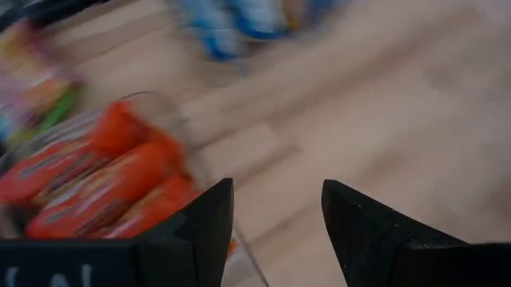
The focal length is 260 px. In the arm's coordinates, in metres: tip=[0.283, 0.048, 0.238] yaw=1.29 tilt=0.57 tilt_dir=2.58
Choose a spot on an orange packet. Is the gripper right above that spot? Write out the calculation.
Orange packet: pixel (88, 208)
Spot straight below the gripper: (233, 195)
Offset right in the image ≈ -0.137 m
Offset up in the image ≈ -0.012 m
Image right, in the arm's axes = (cos(yaw), sin(yaw)) = (cos(1.29), sin(1.29)) = (0.277, 0.961)
Image up, in the arm's axes = (-sin(yaw), cos(yaw)) = (-0.961, 0.277)
Move = offset right · image right + offset up · image up = -0.137 · (0.277, 0.961) + (-0.012) · (-0.961, 0.277) = (-0.026, -0.135) m
Goal = tip + move = (0.283, 0.048) + (-0.026, -0.135) = (0.257, -0.087) m
Length of the move = √((-0.026)² + (-0.135)²) = 0.137 m
Lined up (within 0.02 m)? 0.137 ≥ 0.02, so no
